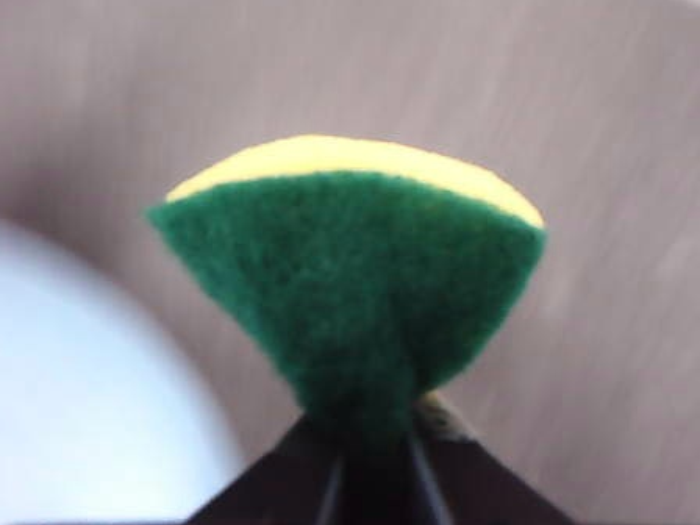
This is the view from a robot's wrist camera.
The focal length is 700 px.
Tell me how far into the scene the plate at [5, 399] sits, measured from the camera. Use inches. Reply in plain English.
The camera depth at the plate at [5, 399] is 12.9 inches.
